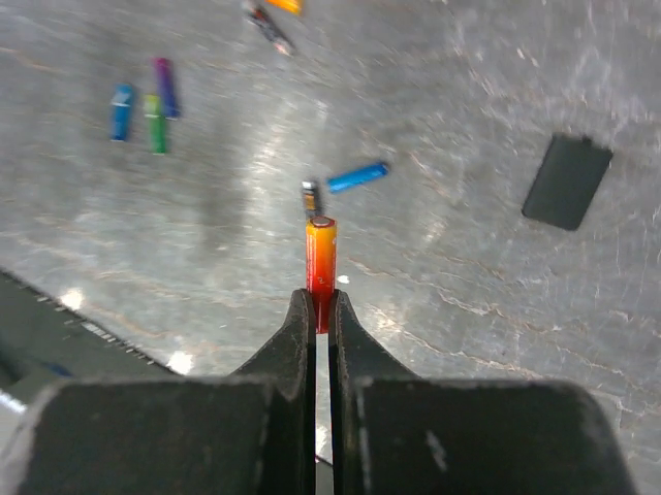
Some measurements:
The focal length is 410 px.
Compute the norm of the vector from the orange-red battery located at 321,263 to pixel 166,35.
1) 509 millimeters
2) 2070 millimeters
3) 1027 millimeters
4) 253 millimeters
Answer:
4) 253 millimeters
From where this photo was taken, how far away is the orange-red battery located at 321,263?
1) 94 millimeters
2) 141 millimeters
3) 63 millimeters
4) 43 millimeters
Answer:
2) 141 millimeters
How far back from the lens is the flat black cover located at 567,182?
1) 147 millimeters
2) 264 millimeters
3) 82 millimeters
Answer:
2) 264 millimeters
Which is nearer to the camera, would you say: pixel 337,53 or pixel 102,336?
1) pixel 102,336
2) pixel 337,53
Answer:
2) pixel 337,53
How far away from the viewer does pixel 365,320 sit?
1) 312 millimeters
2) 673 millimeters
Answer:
1) 312 millimeters
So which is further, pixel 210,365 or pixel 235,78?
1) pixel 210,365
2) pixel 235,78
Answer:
1) pixel 210,365
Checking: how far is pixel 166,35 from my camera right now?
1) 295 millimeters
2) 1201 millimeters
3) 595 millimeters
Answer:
1) 295 millimeters
